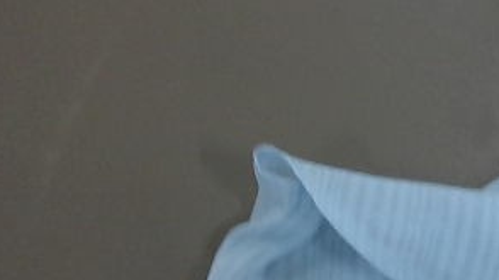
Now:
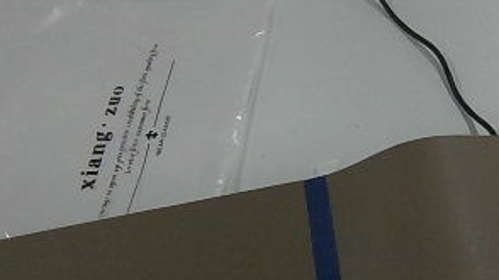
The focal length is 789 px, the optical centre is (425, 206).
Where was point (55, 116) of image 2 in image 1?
out of view
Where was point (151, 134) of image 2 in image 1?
out of view
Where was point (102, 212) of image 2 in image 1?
out of view
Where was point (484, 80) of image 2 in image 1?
out of view
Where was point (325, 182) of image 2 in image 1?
out of view
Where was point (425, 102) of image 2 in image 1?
out of view
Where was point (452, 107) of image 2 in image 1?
out of view
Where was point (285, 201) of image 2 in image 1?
out of view
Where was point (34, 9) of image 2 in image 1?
out of view
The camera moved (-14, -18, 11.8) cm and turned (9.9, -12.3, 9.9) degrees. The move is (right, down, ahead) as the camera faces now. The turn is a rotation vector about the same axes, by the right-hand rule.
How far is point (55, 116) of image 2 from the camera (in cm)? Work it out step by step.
In image 1: out of view, so can't triangulate
Depth by eye ≈ 51.7 cm
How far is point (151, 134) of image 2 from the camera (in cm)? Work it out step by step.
In image 1: out of view, so can't triangulate
Depth by eye ≈ 50.3 cm
